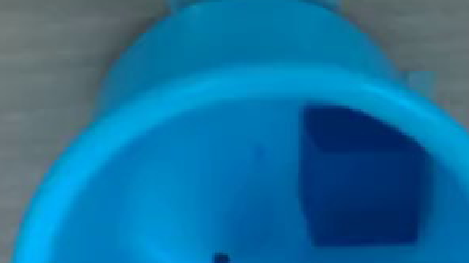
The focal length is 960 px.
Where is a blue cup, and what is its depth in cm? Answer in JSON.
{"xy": [159, 228], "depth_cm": 25.8}
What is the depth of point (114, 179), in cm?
24.4
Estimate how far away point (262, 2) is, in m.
0.24
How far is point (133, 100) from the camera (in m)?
0.17
